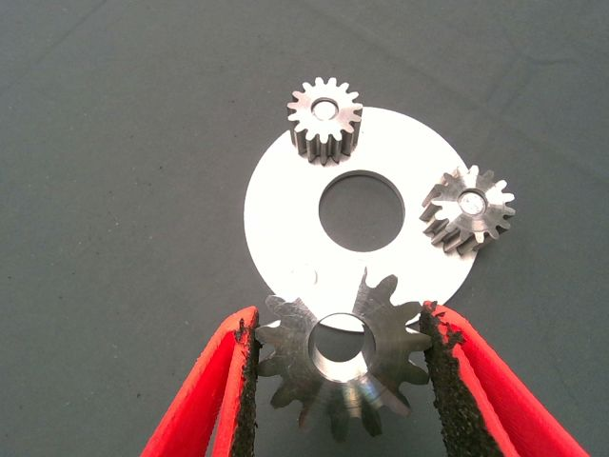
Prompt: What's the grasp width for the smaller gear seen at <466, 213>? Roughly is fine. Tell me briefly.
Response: Measured across, the smaller gear seen at <466, 213> comes to 2 inches.

